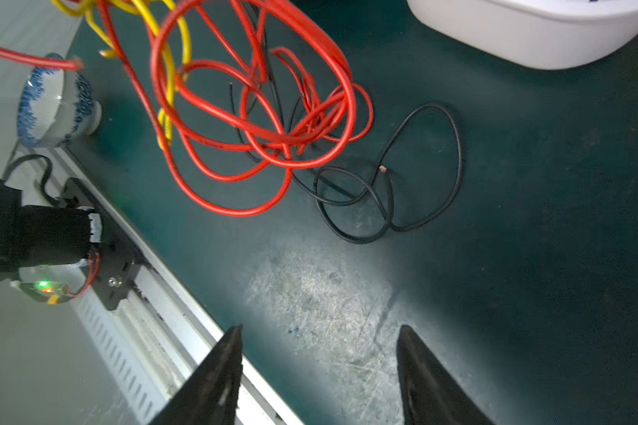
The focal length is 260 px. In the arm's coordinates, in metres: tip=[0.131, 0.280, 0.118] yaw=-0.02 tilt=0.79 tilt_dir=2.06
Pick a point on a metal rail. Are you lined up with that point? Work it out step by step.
Metal rail: pixel (176, 289)
Where the gripper would land, going straight down: (380, 296)
Gap right in the image ≈ -0.210 m
Gap up in the image ≈ -0.007 m (as if seen from straight overhead; perspective puts the point's pixel above the landing spot)
Image right, in the arm's axes = (cos(yaw), sin(yaw)) = (cos(-0.02), sin(-0.02)) = (1.000, -0.020)
Image up, in the arm's axes = (-sin(yaw), cos(yaw)) = (0.020, 1.000)
Move = gap right × image right + gap up × image up = -0.210 × (1.000, -0.020) + (-0.007) × (0.020, 1.000) = (-0.210, -0.003) m
Target = tip + move = (0.131, 0.280) + (-0.210, -0.003) = (-0.079, 0.277) m
Length of the move = √((-0.210)² + (-0.003)²) = 0.210 m
Lined up (within 0.02 m)? 0.210 ≥ 0.02, so no
